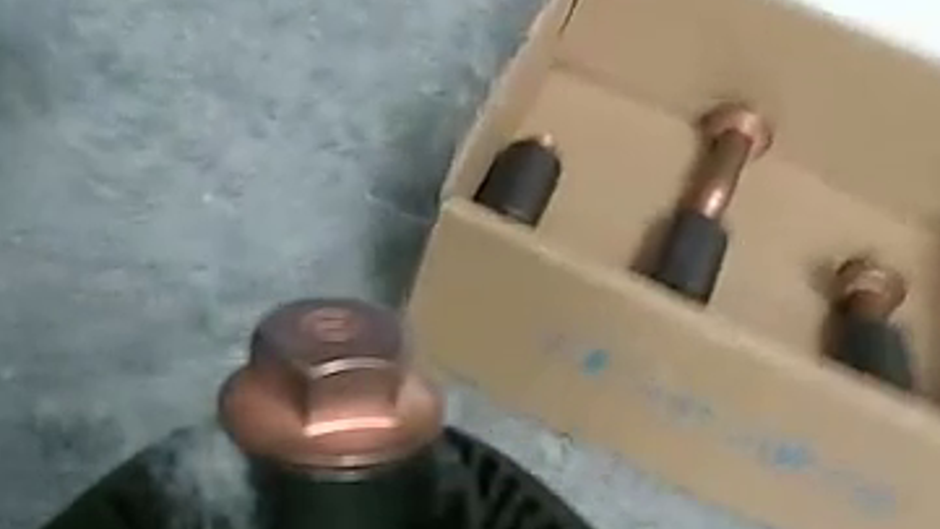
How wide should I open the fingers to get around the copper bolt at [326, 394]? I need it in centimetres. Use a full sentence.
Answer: To fit around the copper bolt at [326, 394], the fingers should spread 2.1 centimetres.
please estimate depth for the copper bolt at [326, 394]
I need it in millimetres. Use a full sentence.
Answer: The depth of the copper bolt at [326, 394] is 113 millimetres.
